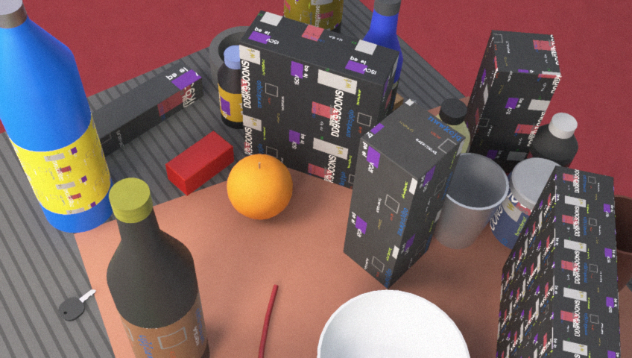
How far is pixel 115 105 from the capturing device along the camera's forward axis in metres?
0.930

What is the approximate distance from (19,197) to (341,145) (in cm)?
40.9

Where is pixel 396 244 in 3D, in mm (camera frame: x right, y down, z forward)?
(86, 70, 752)

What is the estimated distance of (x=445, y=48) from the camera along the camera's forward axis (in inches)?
84.54

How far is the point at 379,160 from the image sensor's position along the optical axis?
0.682 m

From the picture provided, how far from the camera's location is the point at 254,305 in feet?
2.643

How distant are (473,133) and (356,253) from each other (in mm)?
207

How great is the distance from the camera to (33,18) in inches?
84.18

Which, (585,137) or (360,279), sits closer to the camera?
(360,279)

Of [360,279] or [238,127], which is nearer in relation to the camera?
[360,279]

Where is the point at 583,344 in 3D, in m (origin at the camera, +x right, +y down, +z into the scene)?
(0.219, 0.135, 0.576)

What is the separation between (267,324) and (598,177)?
38.2cm

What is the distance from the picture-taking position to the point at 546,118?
1991 millimetres

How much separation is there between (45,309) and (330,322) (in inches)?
12.69

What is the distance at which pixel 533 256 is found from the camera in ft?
2.311

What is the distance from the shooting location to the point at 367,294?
0.769m

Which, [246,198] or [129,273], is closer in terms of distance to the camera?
[129,273]
